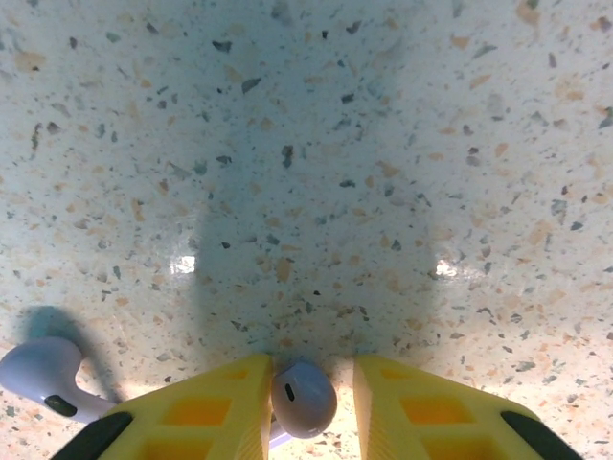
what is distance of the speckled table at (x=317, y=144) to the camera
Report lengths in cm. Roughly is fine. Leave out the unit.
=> 7
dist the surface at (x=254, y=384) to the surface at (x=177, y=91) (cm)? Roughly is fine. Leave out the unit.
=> 6
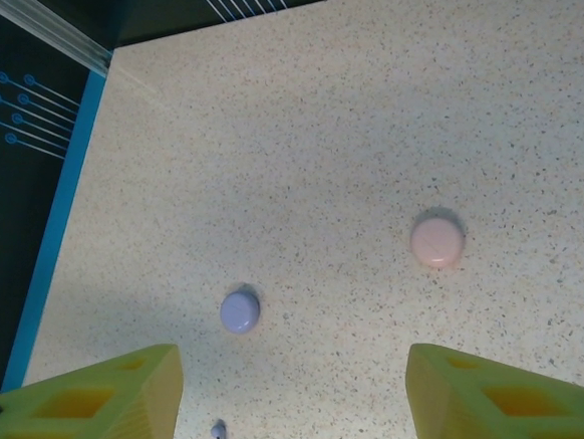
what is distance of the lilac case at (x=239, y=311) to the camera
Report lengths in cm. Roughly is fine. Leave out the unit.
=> 46
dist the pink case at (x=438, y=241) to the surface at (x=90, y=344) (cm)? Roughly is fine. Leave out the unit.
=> 52
